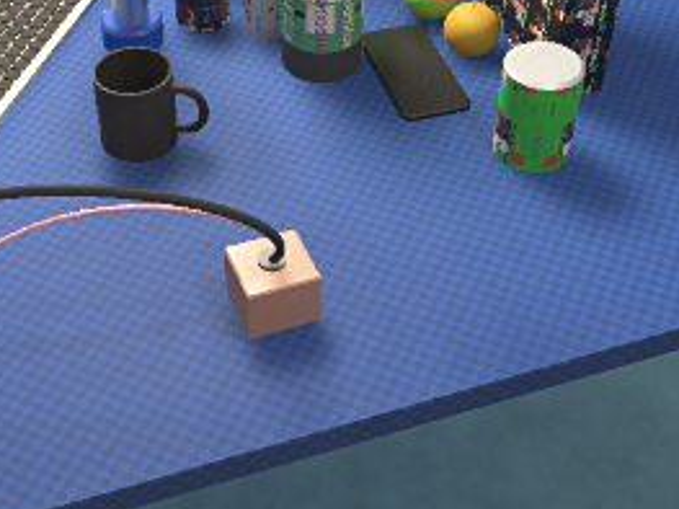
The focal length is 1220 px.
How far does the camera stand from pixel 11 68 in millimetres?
1291

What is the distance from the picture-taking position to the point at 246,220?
933 mm

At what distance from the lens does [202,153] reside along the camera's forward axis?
1223mm

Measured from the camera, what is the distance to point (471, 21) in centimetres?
130.6

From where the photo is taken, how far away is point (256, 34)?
1356mm

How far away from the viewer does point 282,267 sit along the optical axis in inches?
40.87

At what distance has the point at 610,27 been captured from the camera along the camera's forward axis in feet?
4.091

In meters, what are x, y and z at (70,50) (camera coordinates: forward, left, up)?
(1.342, 0.303, 0.229)

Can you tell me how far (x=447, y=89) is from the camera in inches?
50.89

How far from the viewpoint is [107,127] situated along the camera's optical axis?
119.1cm
